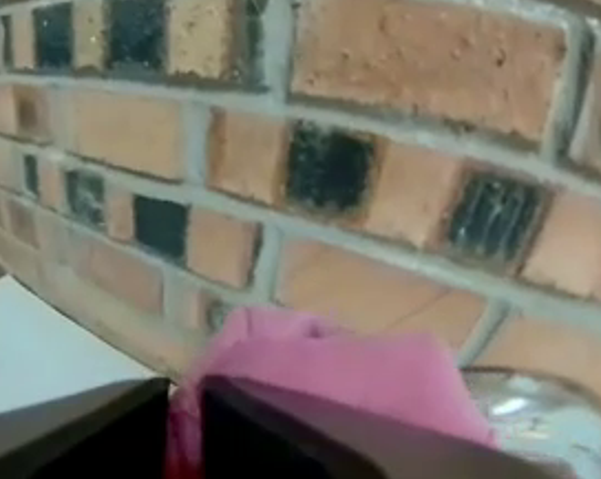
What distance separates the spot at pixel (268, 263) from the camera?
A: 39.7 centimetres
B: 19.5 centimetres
B

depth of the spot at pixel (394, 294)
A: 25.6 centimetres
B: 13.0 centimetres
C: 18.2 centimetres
C

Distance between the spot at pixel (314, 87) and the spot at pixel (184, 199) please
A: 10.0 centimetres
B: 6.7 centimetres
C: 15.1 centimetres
A

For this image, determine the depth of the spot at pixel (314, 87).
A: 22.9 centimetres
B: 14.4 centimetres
B

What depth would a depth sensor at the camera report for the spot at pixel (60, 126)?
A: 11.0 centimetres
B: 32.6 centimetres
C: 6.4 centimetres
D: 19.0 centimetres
D

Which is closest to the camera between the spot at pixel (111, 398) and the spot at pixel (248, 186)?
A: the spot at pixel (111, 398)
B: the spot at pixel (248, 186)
A

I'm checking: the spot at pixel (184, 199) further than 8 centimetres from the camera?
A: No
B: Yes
B

